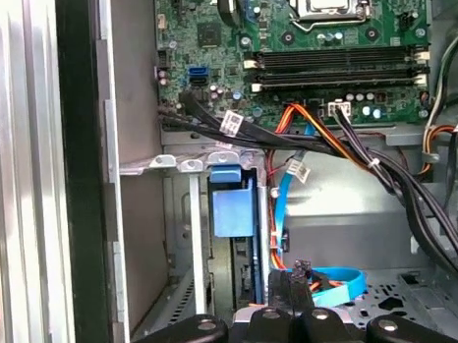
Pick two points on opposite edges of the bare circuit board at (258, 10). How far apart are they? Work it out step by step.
True size ≈ 24.4 cm
Edge pixels: (155, 10), (426, 10)
Size in the image = 426 - 155 = 271 px
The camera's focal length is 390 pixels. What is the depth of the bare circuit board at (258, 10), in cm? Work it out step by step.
Distance from the camera = focal length × true size / size in the image = 390 × 24.4 / 271 = 35.1 cm
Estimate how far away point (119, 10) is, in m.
0.28
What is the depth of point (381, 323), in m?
0.11
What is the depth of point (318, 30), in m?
0.35
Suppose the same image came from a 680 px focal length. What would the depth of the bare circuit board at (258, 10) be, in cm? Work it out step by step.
Distance from the camera = focal length × true size / size in the image = 680 × 24.4 / 271 = 61.2 cm
